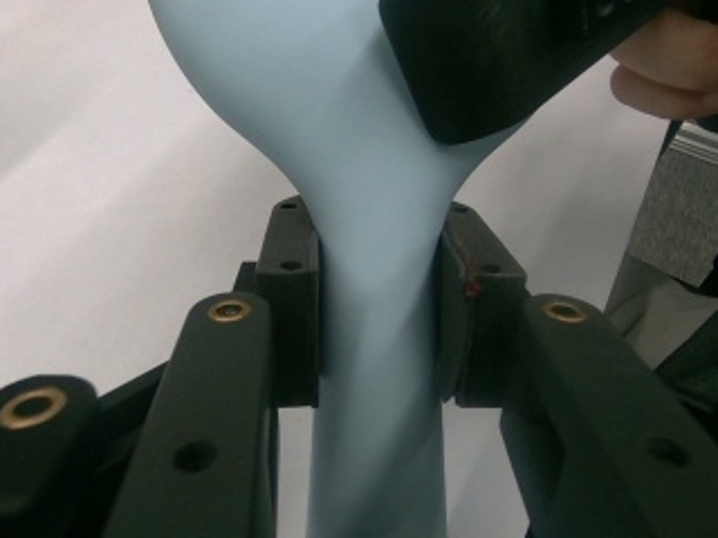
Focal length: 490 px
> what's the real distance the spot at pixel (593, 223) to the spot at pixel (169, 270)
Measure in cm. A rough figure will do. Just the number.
17
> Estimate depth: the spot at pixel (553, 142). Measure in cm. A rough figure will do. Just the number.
23
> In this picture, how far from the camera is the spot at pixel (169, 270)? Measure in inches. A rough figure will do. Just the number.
7
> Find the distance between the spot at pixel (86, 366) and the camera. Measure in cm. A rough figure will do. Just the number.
17
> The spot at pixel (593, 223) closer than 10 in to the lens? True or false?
True.
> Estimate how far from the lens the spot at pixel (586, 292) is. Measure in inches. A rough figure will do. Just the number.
7
